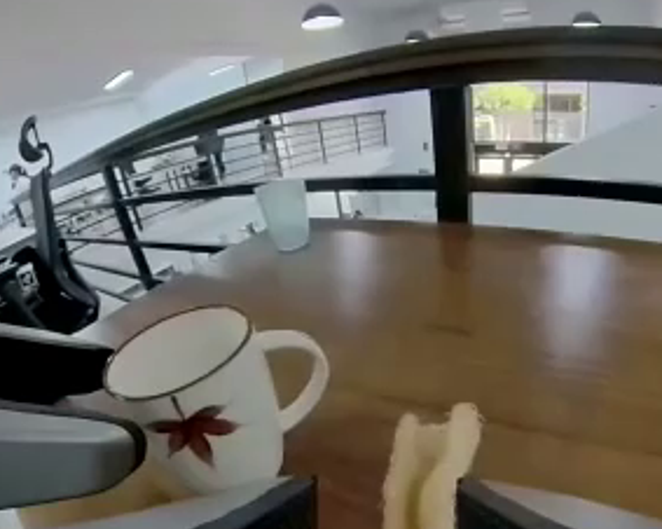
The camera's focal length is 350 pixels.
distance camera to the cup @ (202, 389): 15 cm
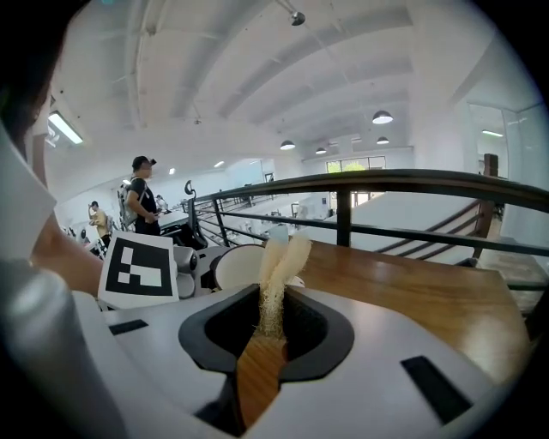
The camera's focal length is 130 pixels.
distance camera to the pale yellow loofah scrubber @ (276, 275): 10 cm
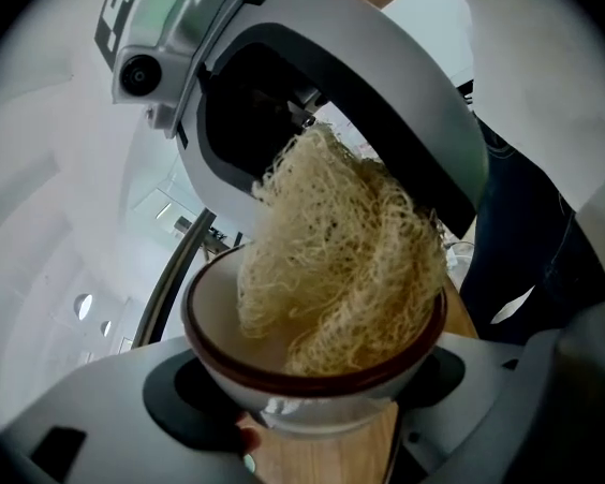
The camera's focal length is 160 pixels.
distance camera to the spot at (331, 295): 6 cm
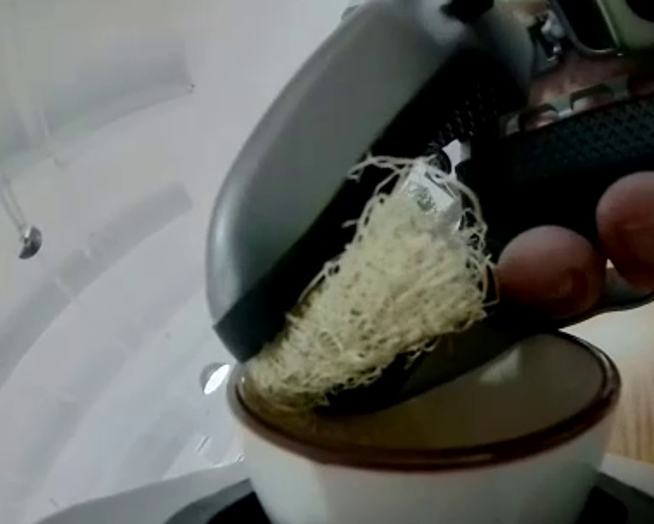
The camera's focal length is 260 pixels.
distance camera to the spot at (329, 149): 5 cm
